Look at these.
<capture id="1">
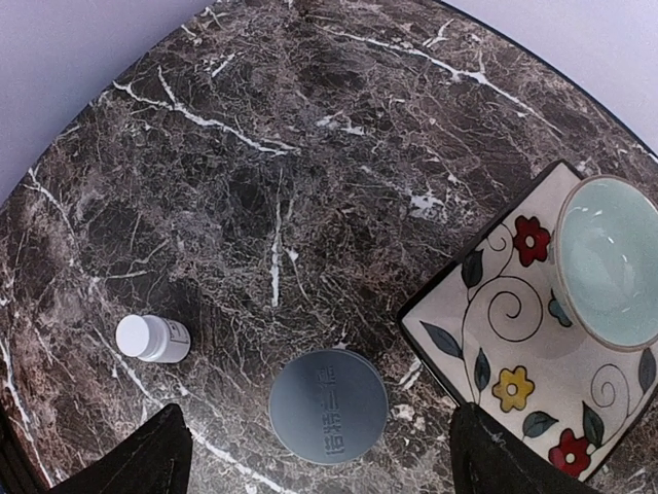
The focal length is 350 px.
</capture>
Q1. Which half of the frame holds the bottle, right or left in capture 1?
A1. left

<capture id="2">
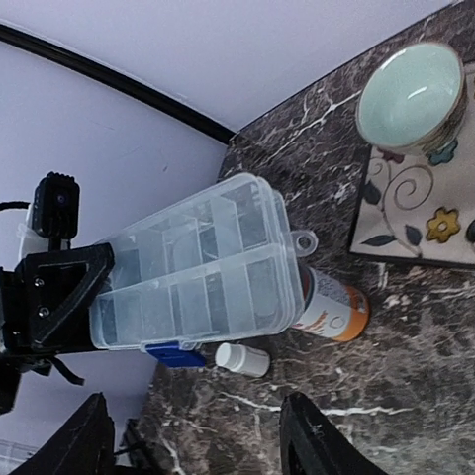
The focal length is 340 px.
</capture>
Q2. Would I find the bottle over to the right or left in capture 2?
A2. right

